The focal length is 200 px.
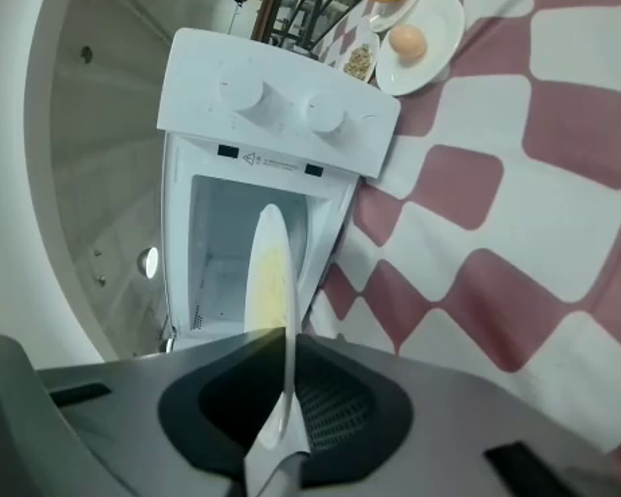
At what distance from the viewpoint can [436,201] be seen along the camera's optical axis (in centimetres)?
17.2

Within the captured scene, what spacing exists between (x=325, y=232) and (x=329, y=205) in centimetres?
4.1

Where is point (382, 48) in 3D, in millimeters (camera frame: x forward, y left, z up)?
(210, -115, 291)

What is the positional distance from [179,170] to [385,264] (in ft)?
0.831

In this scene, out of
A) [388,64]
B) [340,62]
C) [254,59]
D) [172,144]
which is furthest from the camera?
[340,62]

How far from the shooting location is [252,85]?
13.4 cm

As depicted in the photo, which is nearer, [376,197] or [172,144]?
[172,144]

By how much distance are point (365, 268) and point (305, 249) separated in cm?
10.4

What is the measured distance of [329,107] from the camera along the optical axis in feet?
0.523

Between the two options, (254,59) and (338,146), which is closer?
(254,59)

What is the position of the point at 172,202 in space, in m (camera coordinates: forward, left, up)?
(0.196, 0.157, 0.049)

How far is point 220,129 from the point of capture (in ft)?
0.489

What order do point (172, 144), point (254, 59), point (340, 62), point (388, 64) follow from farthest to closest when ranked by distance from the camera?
point (340, 62) > point (388, 64) > point (172, 144) > point (254, 59)

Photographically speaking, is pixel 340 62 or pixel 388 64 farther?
pixel 340 62

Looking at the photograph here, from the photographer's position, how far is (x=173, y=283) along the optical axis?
25.3 cm

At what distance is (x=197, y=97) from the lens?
0.127 meters

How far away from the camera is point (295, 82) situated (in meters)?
0.145

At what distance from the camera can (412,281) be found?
0.194 meters

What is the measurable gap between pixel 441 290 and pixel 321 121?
186 mm

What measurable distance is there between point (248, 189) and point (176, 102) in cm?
33.1

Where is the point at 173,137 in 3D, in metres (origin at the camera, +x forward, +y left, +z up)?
(0.161, 0.139, 0.112)

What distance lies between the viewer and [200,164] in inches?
7.31

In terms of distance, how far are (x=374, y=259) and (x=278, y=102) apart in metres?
0.202
